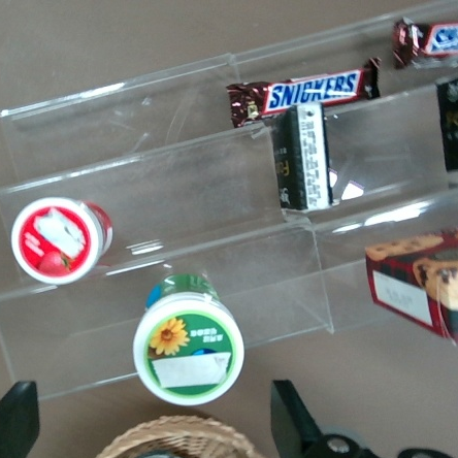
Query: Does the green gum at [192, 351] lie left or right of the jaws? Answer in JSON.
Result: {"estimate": "right"}
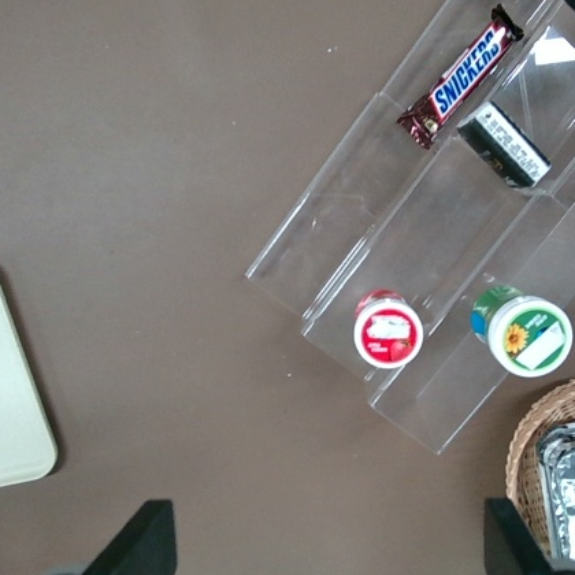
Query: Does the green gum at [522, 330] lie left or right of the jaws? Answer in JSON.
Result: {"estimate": "right"}
